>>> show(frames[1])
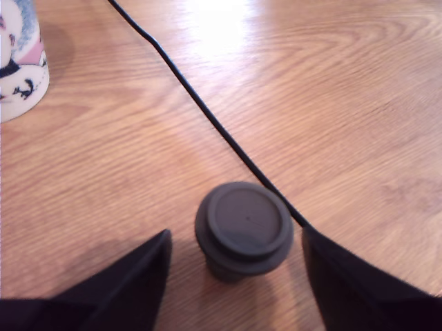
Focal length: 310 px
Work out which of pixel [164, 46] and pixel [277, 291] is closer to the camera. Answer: pixel [277, 291]
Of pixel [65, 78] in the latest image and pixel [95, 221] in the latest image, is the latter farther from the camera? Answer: no
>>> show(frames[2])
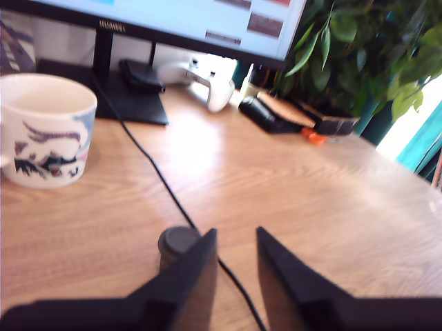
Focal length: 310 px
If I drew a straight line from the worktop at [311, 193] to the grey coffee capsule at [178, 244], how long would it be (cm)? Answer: approx. 26.0 cm
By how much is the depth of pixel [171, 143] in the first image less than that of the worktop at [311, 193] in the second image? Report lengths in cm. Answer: 25.3 cm
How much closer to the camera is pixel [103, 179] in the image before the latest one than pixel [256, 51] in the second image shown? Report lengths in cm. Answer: 33.0 cm
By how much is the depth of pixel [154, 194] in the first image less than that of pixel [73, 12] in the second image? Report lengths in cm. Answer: 22.7 cm
